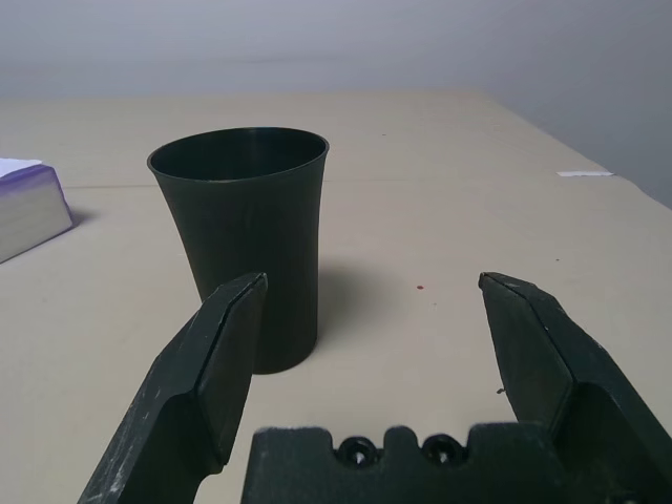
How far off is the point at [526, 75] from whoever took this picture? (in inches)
35.7 inches
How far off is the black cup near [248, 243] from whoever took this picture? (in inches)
6.9 inches
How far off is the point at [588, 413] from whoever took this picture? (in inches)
3.0 inches
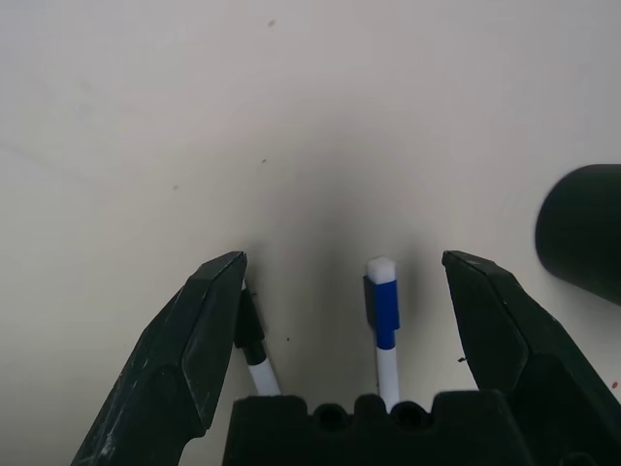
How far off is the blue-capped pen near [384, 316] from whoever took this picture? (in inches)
6.6 inches
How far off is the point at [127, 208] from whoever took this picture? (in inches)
5.4 inches
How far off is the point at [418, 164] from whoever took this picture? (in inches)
6.5 inches
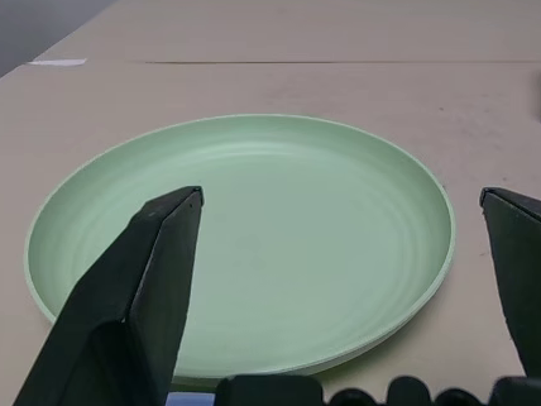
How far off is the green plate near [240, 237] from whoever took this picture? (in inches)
9.6 inches
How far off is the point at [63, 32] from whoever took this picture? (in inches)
55.2 inches
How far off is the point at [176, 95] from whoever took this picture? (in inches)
16.0 inches
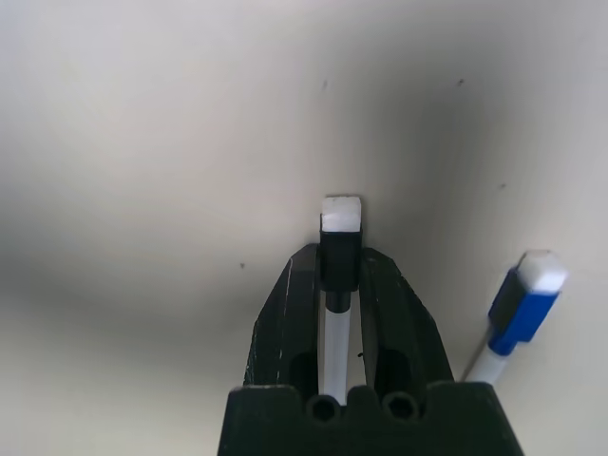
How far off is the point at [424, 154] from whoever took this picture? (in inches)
4.0 inches
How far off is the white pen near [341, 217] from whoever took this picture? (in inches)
4.4 inches
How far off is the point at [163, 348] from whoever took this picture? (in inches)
5.8 inches
